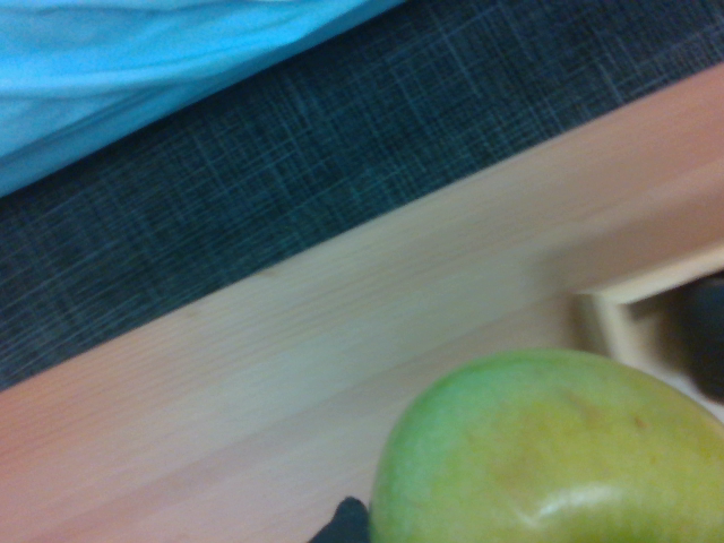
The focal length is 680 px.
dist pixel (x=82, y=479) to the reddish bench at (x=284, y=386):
10.2 centimetres.
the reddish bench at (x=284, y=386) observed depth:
31.5 centimetres.
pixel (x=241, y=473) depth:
31.3 centimetres.
